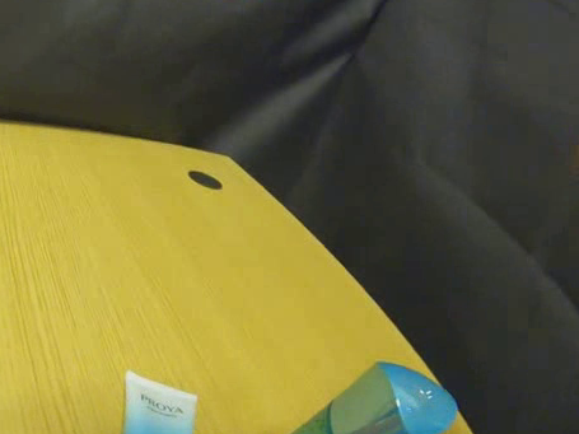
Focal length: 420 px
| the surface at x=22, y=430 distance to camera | 13 centimetres. |
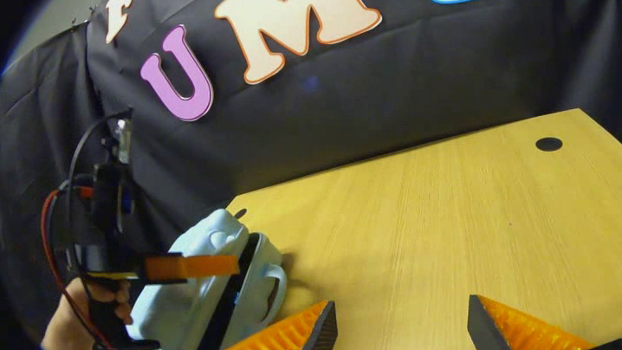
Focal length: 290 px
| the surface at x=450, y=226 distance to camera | 39 centimetres. |
